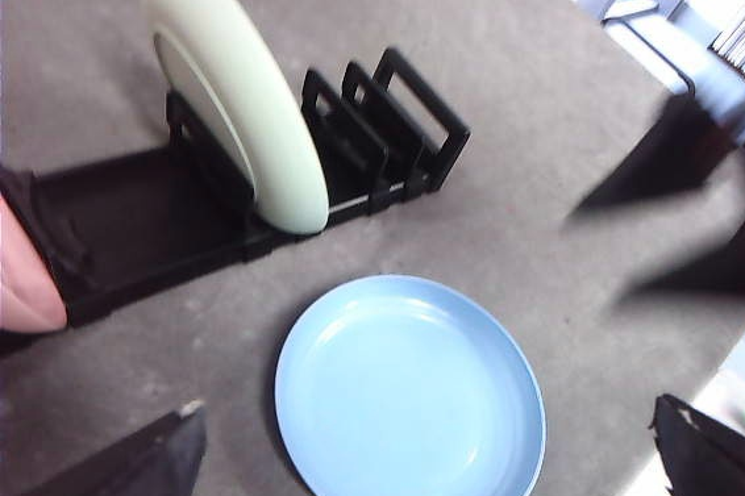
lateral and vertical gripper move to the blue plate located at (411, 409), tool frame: Left 16 mm and down 176 mm.
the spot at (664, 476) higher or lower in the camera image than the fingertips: Lower.
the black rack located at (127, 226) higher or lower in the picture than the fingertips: Higher.
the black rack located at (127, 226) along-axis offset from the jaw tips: 313 mm.
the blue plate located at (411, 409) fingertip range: 322 mm.
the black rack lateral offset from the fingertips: Left 221 mm.
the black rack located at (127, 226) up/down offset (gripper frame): Down 50 mm.
